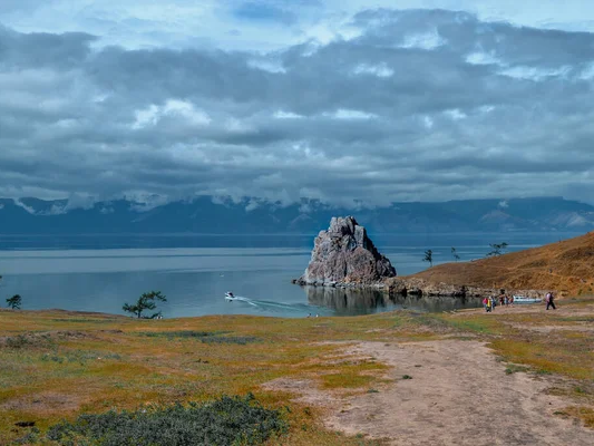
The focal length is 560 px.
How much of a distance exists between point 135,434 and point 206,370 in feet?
58.2

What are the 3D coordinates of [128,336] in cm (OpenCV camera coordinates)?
(-1873, 1261, 6237)

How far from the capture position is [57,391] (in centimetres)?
3320

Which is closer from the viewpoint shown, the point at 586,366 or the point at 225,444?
the point at 225,444

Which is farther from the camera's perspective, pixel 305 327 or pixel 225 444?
pixel 305 327

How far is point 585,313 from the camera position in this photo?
239 ft

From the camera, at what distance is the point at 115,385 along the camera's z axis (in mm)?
35348

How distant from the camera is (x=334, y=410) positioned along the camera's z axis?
28.9 m

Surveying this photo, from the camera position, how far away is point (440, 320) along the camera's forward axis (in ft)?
233

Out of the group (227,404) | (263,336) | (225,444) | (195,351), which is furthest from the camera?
(263,336)

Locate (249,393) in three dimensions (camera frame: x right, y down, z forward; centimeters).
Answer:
(-272, 966, 3194)

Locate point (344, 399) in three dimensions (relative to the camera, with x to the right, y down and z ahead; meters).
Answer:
(2.63, 9.73, 31.07)

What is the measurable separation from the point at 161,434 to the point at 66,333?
33610mm

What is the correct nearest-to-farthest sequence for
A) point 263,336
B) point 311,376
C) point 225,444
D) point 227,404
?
point 225,444 < point 227,404 < point 311,376 < point 263,336

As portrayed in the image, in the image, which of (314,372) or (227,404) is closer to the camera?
(227,404)

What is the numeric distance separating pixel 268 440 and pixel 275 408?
15.7 feet

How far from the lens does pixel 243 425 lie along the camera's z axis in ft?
85.5

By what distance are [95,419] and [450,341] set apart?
116 feet

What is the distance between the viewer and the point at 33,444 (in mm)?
24114

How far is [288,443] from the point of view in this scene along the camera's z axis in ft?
79.2

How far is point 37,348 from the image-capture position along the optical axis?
47060 mm

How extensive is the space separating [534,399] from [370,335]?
35.9 m

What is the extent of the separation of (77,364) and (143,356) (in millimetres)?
7574
